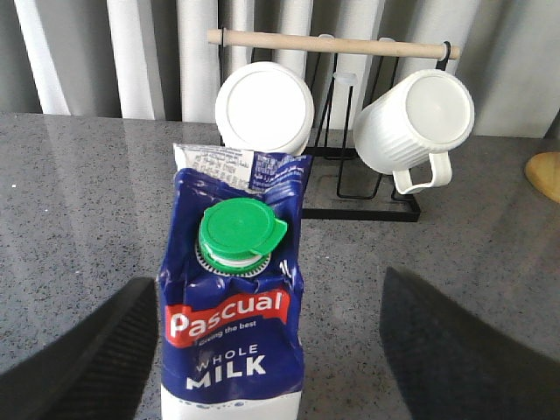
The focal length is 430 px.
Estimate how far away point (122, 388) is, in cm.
8.6
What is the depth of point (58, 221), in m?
0.431
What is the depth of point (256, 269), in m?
0.171
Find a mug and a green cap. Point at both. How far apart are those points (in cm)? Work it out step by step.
Mug: pixel (423, 118), depth ≈ 37.0 cm
Green cap: pixel (241, 231), depth ≈ 16.7 cm
Gap in the image plane ≈ 15.8 cm
Depth gap = 37.0 - 16.7 = 20.3 cm
Total distance = √(gap in the image plane² + depth gap²) = √(15.8² + 20.3²) = 25.7 cm
